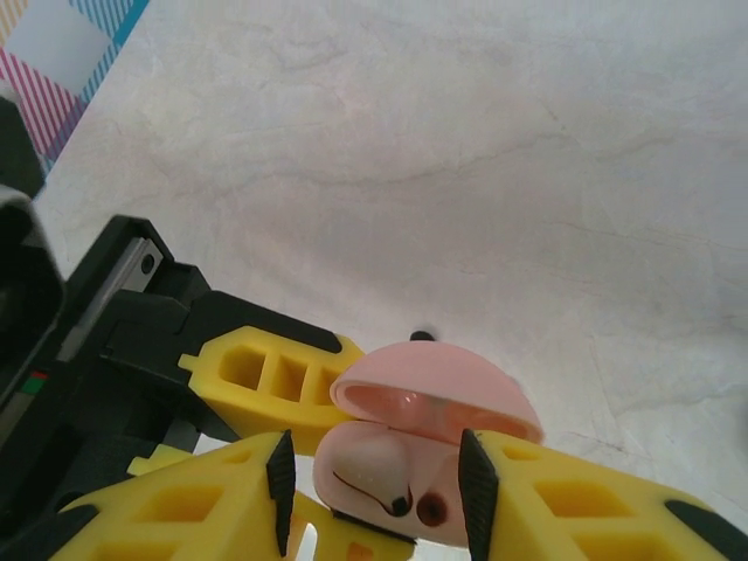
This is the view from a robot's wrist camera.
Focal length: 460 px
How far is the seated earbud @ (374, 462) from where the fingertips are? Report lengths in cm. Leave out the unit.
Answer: 1.1
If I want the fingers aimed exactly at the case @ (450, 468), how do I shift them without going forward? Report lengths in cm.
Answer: right by 1.7, then down by 1.0
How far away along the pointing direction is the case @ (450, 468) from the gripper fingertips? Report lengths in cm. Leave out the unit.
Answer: 0.6
